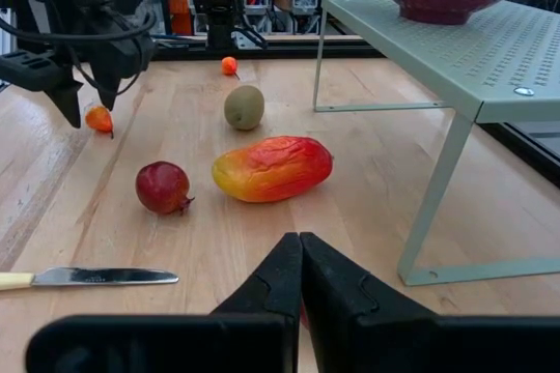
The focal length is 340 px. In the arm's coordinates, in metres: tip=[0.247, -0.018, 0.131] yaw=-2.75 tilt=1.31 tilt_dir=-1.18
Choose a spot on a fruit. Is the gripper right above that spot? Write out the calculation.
Fruit: at (264, 172)
Going straight down, the gripper lands: below the image
Error right in the image ≈ -0.011 m
Error up in the image ≈ 0.185 m
Image right, in the arm's axes = (cos(yaw), sin(yaw)) = (cos(-2.75), sin(-2.75)) = (-0.924, -0.382)
Image up, in the arm's axes = (-sin(yaw), cos(yaw)) = (0.382, -0.924)
Move = error right * image right + error up * image up = -0.011 * (-0.924, -0.382) + 0.185 * (0.382, -0.924) = (0.081, -0.167) m
Goal = tip + move = (0.247, -0.018) + (0.081, -0.167) = (0.328, -0.185) m
Length of the move = sqrt(0.081^2 + (-0.167)^2) = 0.186 m
Lined up (within 0.02 m)? 0.186 >= 0.02, so no
